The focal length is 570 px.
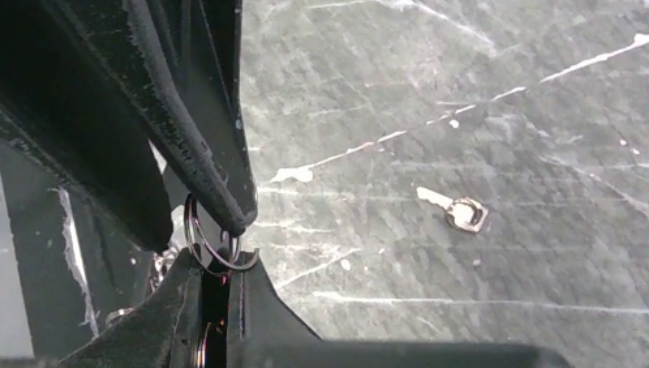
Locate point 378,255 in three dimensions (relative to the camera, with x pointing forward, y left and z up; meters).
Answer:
(0.436, -0.039, -0.054)

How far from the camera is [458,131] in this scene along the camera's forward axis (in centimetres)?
46.5

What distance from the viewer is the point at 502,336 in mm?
415

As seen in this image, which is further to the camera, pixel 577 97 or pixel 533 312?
pixel 577 97

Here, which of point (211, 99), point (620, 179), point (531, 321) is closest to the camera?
point (211, 99)

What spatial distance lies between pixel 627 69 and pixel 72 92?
0.470 metres

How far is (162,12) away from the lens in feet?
0.315

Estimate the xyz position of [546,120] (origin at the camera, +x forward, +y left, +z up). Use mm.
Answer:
(465, -170, 49)

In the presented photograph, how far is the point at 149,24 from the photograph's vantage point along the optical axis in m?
0.087

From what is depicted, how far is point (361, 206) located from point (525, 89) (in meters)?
0.161

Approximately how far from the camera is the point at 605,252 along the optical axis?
43.1 cm

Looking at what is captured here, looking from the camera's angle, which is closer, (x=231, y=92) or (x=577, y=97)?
(x=231, y=92)

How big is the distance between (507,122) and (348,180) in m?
0.132

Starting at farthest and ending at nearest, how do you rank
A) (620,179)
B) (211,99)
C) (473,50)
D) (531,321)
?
(473,50) → (620,179) → (531,321) → (211,99)

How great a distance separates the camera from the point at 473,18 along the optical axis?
49.6 cm

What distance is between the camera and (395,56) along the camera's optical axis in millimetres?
489

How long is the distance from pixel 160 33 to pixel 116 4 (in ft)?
0.038

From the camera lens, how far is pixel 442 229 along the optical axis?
1.446 feet

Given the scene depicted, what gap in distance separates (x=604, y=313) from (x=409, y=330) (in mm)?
132

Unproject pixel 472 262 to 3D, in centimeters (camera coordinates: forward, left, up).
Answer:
(43.2, -10.6, -5.8)

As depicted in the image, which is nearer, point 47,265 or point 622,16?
point 47,265

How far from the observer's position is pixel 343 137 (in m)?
0.467

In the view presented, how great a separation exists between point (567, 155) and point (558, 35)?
10.4 cm
